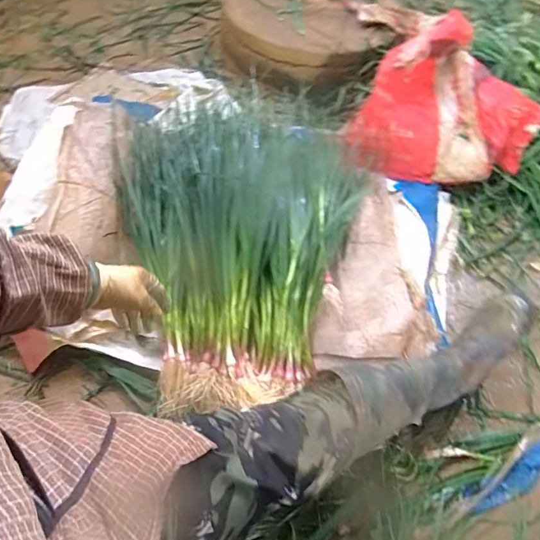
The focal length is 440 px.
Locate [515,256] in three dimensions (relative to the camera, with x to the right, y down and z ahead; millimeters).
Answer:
(574, -31, 1078)

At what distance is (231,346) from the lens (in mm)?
754

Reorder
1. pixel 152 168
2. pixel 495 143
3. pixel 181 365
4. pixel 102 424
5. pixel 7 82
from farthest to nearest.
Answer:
pixel 7 82 → pixel 495 143 → pixel 152 168 → pixel 181 365 → pixel 102 424

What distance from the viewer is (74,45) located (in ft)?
4.240

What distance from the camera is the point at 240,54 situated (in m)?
1.296

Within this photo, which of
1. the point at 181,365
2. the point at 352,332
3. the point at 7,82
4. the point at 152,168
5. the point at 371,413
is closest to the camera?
the point at 371,413

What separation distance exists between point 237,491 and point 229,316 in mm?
351

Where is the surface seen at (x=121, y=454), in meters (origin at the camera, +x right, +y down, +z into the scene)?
(-0.141, 0.175, 0.404)

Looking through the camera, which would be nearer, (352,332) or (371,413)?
(371,413)

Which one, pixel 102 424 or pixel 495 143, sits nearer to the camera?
pixel 102 424

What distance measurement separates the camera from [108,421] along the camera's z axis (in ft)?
1.426

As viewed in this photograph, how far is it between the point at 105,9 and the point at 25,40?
0.276 m

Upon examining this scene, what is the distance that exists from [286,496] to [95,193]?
2.083ft

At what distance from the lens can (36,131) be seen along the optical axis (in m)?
1.011

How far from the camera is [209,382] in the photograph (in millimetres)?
716

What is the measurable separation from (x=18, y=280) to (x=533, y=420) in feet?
3.002

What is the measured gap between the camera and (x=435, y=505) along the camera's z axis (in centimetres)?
75.6

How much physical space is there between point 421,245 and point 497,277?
8.00 inches

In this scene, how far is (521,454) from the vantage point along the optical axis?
31.72 inches

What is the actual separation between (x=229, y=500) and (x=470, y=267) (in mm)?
815

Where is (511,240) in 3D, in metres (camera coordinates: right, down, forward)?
(0.578, -0.069, 1.102)

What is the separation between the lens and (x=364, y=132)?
1099 mm

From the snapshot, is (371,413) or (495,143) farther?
(495,143)
